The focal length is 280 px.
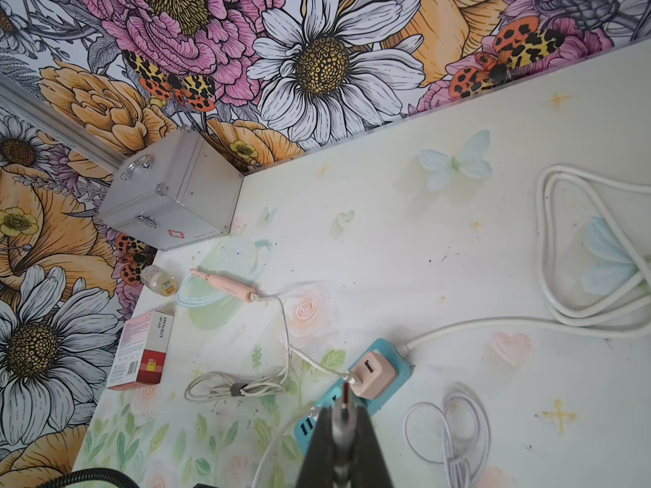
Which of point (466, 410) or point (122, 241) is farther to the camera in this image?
point (122, 241)

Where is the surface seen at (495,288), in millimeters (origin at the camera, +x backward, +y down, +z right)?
(-322, 50, 201)

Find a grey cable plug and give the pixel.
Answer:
[344,415]

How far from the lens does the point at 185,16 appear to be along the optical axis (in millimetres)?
463

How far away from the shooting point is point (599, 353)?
9.84 inches

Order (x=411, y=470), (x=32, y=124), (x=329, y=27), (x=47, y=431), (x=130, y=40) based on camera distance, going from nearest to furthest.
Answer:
(x=411, y=470) → (x=329, y=27) → (x=130, y=40) → (x=47, y=431) → (x=32, y=124)

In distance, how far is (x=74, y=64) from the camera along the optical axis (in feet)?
1.90

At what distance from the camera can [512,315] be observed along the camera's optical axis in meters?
0.30

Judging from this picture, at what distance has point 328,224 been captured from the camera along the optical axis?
50.7 cm

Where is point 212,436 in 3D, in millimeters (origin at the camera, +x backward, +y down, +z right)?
(-448, 284, -177)

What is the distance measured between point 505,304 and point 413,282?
0.11m

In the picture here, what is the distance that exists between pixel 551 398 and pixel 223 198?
64.5cm

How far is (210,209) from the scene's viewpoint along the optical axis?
0.62m

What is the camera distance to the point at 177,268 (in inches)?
27.77

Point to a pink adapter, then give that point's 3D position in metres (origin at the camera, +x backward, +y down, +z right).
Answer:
(371, 373), at (-0.283, 0.123, 0.048)

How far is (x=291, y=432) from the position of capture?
38.1 centimetres

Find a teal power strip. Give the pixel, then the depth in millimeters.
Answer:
(396, 358), 320 millimeters

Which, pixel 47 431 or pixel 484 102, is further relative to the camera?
pixel 47 431

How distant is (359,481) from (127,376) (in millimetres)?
644

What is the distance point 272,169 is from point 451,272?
0.47 metres
